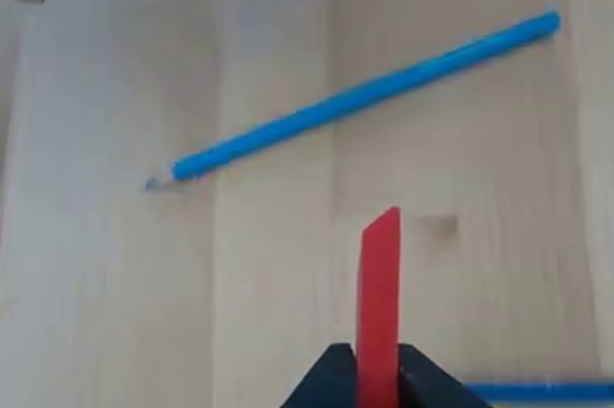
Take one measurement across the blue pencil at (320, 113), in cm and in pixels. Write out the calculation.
Real size: about 17.7 cm
Opposite edges: (146, 184), (559, 17)
Apparent size = sqrt((559 - 146)^2 + (184 - 17)^2) = 445 px
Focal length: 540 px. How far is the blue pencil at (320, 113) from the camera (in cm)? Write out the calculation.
Distance from the camera = focal length * real size / apparent size = 540 * 17.7 / 445 = 21.5 cm
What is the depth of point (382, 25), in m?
0.221
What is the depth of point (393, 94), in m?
0.215
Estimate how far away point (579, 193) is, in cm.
20.2
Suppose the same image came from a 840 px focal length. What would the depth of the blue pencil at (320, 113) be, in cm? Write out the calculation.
Distance from the camera = focal length * real size / apparent size = 840 * 17.7 / 445 = 33.4 cm
